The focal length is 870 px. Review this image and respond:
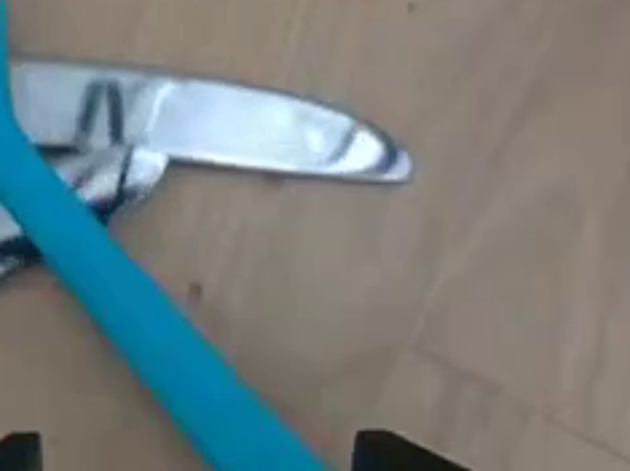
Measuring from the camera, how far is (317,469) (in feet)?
0.49

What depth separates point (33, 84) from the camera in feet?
0.49

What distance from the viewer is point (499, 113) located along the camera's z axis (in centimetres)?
17.0

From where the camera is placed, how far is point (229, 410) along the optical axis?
0.15m

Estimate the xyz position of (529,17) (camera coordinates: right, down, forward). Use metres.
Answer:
(0.037, -0.039, 0.173)

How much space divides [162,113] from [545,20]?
72mm

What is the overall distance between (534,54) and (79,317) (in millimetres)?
95

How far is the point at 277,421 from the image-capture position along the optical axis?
0.492 feet

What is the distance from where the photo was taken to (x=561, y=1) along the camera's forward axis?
0.574 ft

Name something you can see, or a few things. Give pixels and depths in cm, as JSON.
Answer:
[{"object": "blue spatula", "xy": [28, 180], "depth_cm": 14.3}]

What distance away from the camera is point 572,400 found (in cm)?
16.6

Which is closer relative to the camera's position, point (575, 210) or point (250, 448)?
point (250, 448)

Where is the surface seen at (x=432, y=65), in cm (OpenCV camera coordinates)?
(2.0, -3.0, 16.8)

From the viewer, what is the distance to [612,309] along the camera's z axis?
170 millimetres

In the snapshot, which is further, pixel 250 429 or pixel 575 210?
pixel 575 210

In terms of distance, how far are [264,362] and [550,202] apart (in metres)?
0.06

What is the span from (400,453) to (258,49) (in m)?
0.09
